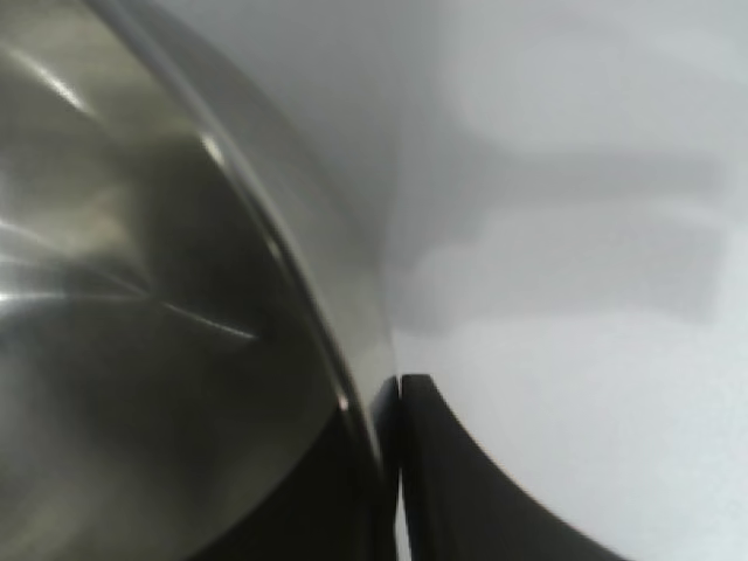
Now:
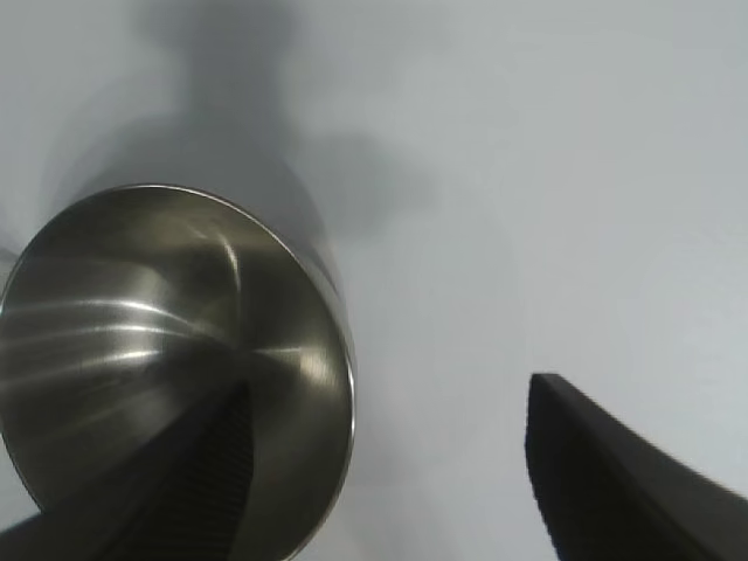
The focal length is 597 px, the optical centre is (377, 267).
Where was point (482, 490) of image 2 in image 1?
out of view
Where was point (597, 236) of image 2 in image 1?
out of view
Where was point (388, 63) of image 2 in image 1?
out of view
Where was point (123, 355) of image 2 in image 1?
out of view
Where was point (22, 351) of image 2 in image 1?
out of view
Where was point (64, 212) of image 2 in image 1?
out of view
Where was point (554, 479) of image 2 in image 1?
on the gripper
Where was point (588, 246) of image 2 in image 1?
out of view
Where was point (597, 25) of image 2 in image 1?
out of view
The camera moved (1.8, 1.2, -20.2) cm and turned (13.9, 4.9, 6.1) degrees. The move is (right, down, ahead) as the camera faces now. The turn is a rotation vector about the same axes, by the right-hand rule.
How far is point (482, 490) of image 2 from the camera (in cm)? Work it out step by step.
In image 1: out of view, so can't triangulate
Depth ≈ 36.0 cm
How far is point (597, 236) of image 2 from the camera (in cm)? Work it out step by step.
In image 1: out of view, so can't triangulate
Depth ≈ 34.2 cm
